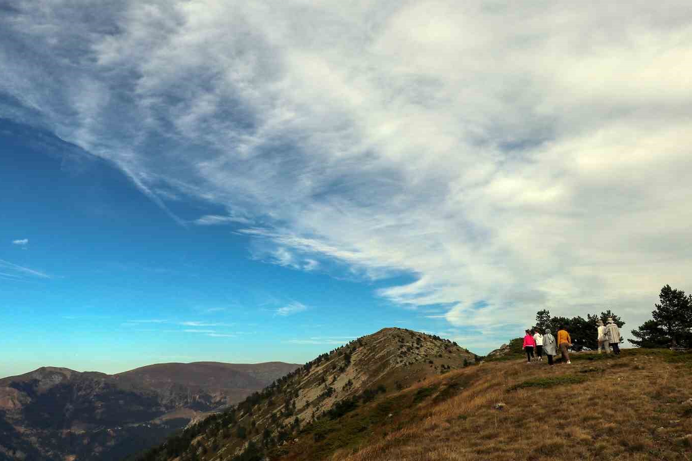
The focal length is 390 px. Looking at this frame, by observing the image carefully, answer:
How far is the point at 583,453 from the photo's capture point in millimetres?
13315

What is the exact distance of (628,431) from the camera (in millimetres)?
14583

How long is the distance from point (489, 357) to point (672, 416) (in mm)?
30369

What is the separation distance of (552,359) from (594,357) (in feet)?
10.7

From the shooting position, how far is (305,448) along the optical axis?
97.2ft

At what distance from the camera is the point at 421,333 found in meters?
72.1

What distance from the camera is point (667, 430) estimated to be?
45.8ft

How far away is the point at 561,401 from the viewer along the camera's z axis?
19.8 m

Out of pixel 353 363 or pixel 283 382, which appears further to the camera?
pixel 283 382

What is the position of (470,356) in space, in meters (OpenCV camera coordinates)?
(18.72, 19.19, 60.50)

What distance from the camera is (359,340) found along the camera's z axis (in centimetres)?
7573

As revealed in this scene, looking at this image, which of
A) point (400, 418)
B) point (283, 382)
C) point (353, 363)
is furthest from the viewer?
point (283, 382)

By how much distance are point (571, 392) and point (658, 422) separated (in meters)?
6.14

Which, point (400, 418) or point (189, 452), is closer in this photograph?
point (400, 418)

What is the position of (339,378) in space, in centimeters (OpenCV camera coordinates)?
(-103, 2226, 5908)

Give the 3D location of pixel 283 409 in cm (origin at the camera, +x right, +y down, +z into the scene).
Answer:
(-913, 2610, 5695)

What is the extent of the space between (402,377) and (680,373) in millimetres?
30917

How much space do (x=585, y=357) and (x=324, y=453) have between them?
21.0 meters

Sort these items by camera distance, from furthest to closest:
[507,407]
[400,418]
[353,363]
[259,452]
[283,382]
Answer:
[283,382] > [353,363] > [259,452] > [400,418] > [507,407]

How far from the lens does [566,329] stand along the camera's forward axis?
175 feet

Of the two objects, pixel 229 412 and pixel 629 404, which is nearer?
pixel 629 404

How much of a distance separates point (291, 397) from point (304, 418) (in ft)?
45.9

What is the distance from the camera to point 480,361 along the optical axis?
1929 inches
